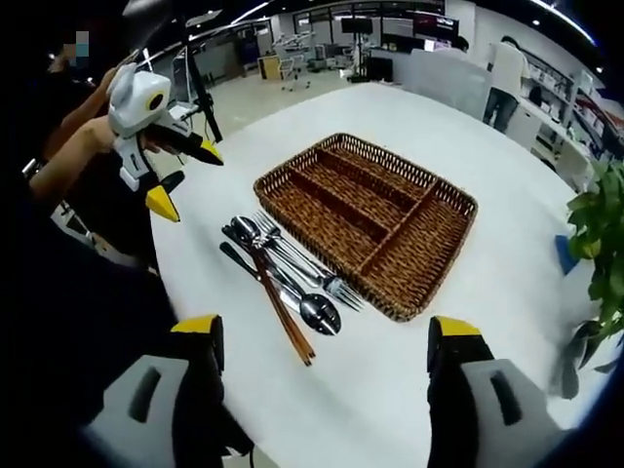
What depth does the camera see the point at (358, 78) at?
Approximately 3254 millimeters

Looking from the camera, how much further away is the point at (416, 277) than the point at (395, 334)?
Approximately 39 millimeters

camera to the point at (230, 157) distance pls
Approximately 539 millimeters

Along the viewing direction, how far away is the basket near (366, 219)?
Approximately 309 millimeters

